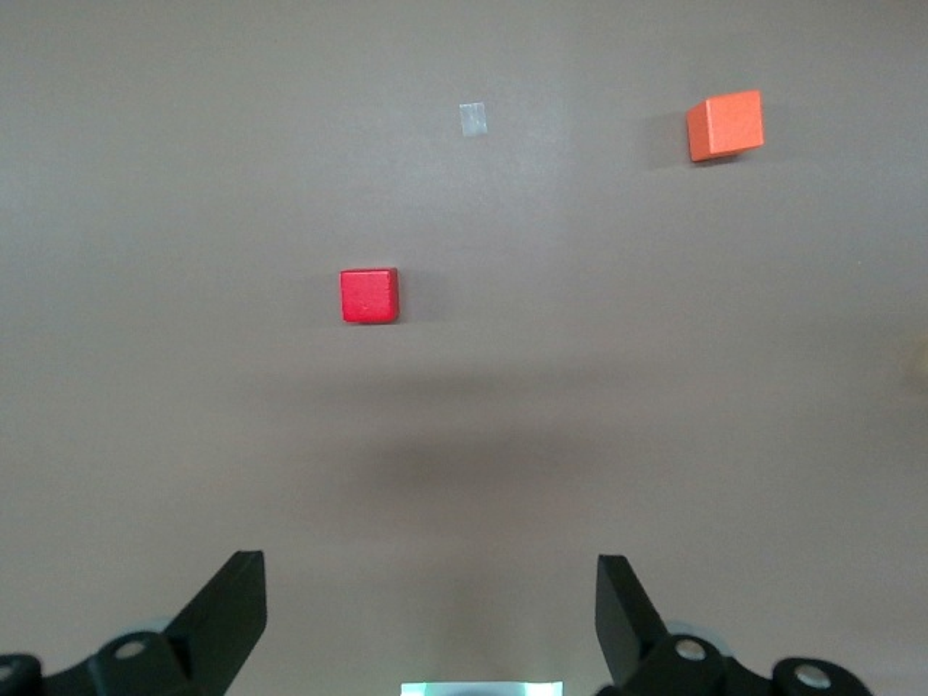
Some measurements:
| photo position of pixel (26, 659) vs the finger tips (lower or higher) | lower |
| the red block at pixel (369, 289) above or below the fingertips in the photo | above |
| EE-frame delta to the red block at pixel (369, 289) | left 8.5 centimeters, up 9.1 centimeters, forward 38.2 centimeters |
